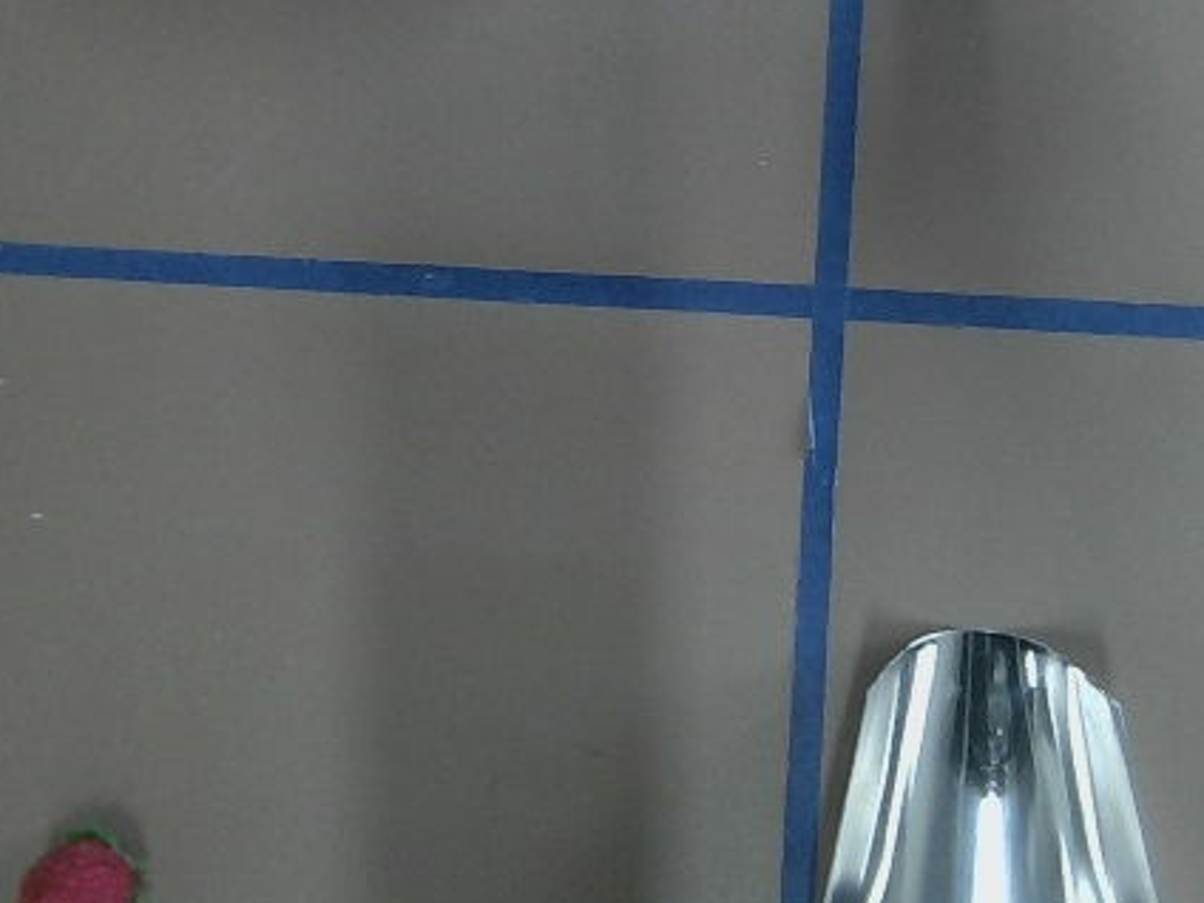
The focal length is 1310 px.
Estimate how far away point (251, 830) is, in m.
0.40
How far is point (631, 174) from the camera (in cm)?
40.0
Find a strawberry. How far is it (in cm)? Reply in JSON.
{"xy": [78, 890], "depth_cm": 37.7}
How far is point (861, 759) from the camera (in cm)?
37.4
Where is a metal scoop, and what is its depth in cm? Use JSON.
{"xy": [986, 853], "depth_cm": 36.4}
